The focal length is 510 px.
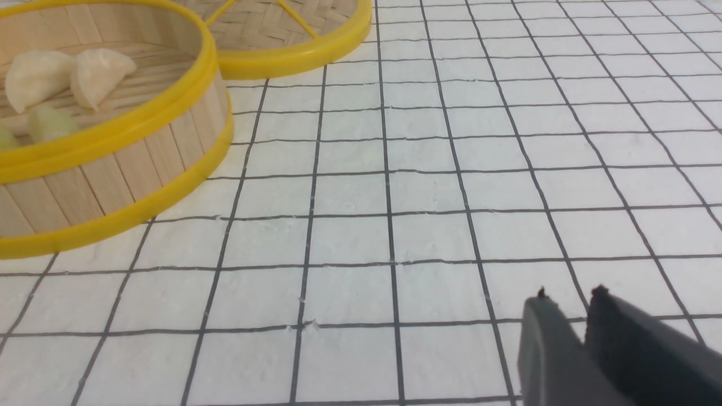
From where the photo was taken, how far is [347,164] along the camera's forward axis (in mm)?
348

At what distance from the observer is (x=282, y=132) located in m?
0.379

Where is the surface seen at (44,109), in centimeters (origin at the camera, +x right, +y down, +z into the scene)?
(-21.4, -6.8, 33.6)

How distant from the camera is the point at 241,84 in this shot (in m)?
0.432

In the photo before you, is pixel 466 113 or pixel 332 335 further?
pixel 466 113

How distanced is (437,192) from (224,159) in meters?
0.149

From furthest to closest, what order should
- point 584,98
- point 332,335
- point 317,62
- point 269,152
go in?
point 317,62 → point 584,98 → point 269,152 → point 332,335

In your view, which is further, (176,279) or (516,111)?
(516,111)

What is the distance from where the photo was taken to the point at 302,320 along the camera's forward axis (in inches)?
10.10

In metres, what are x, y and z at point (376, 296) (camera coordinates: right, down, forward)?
(0.002, 0.044, 0.266)

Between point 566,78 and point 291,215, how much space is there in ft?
0.867

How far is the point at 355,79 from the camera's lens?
43.4 cm

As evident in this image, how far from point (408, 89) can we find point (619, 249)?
21.0cm

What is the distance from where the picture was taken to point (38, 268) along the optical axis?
0.287 metres

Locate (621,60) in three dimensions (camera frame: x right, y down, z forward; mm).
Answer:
(216, -132, 446)

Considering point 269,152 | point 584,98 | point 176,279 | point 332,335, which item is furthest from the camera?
point 584,98

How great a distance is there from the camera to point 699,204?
0.310 m

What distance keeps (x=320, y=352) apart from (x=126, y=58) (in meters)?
0.279

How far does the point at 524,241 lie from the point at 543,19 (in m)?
0.317

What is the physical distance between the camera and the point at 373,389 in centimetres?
22.8

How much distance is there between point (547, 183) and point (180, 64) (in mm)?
289

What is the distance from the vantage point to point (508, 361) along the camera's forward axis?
0.236 metres

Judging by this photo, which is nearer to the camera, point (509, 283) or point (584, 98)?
point (509, 283)
